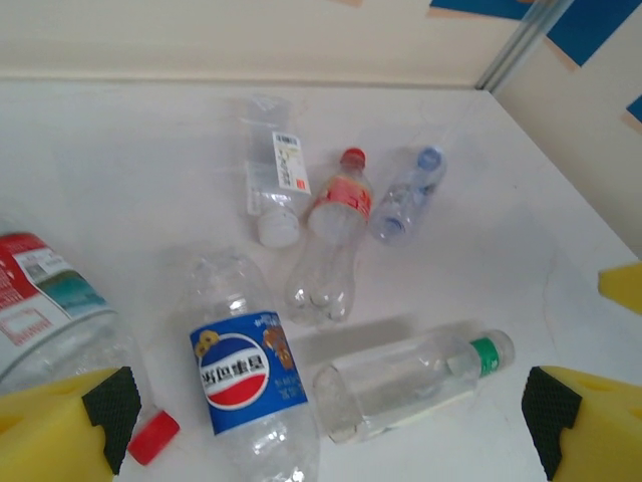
How far is it from the fingertips to the Pepsi bottle? 20.4 centimeters
